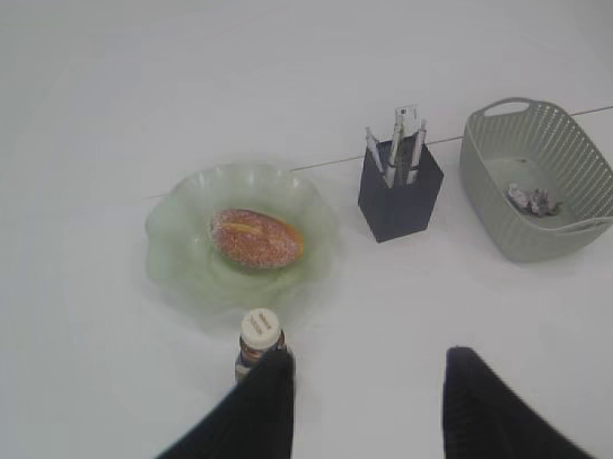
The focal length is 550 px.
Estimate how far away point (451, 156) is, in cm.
81.2
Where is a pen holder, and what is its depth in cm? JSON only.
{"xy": [396, 210], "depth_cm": 66.7}
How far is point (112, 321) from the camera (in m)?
0.62
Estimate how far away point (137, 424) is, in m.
0.56
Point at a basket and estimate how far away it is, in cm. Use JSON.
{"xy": [524, 142], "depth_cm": 80.6}
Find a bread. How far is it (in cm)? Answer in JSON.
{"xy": [256, 240], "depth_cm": 62.9}
